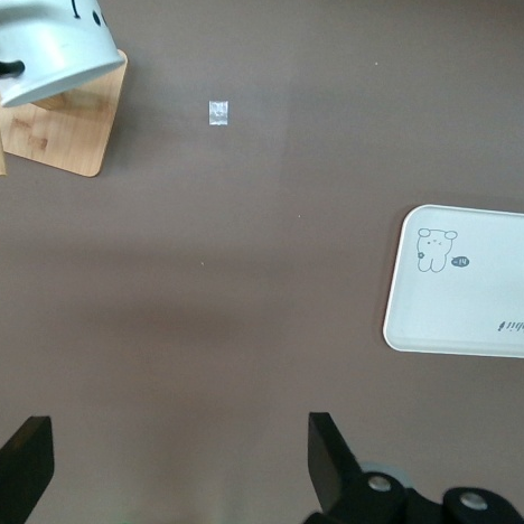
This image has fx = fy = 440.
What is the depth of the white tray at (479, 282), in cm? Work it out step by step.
Actual span ≈ 22.1 cm
Edge pixels: (473, 353), (482, 210)
Apparent span = √((482 - 473)² + (353 - 210)²) = 143 px
Depth = focal length · actual span / apparent span = 440 · 22.1 / 143 = 68.0 cm
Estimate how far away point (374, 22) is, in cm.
55.3
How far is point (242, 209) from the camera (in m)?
0.59
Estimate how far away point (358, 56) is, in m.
0.56
